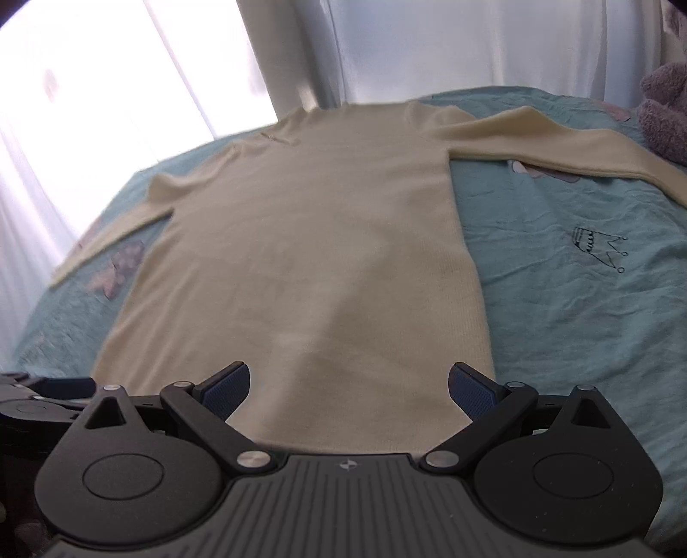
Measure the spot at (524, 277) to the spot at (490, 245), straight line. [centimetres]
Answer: 4.2 cm.
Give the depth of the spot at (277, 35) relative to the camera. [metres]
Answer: 0.451 m.
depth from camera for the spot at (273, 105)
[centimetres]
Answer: 57.4 cm.
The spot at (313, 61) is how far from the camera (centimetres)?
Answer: 51.8 cm.
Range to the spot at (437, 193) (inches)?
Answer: 11.3 in.
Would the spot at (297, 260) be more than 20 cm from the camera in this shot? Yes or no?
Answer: Yes.
